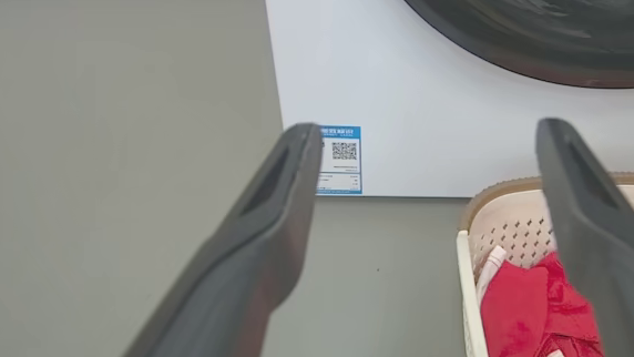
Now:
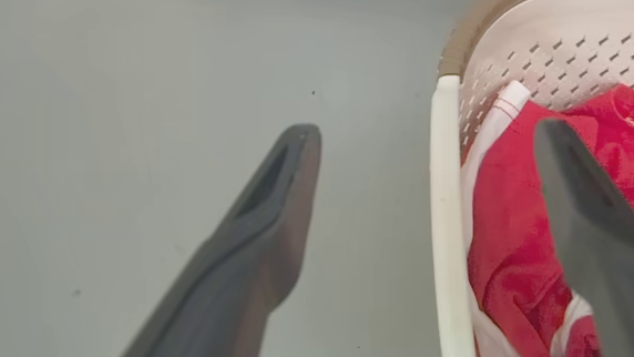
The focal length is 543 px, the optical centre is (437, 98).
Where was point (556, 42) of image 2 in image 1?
[516, 222]
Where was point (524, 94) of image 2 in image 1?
[504, 253]
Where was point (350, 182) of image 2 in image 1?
[405, 322]
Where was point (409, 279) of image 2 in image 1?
out of view
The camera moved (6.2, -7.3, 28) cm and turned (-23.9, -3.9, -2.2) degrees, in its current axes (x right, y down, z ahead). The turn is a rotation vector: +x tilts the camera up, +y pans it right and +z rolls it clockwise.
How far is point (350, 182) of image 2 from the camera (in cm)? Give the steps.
Match in image 1: (405, 322)
Lens distortion: small
Without the rotation = (405, 322) rotated by (23.9, 3.9, 2.2) degrees = (440, 83)
Parallax in y = 83 - 182 = -99 px
Pixels from centre = 83 - 98 = -15 px
Depth = (focal length * move down - pixels from centre * move ahead) / parallax = (543 * (-7.3) - (-15) * 28) / (-99) = (-3963.9 - (-420)) / (-99) = -3543.9 / (-99) = 35.8 cm
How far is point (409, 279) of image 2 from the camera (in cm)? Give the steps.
Match in image 1: out of view, so can't triangulate
Depth by eye ≈ 34.1 cm
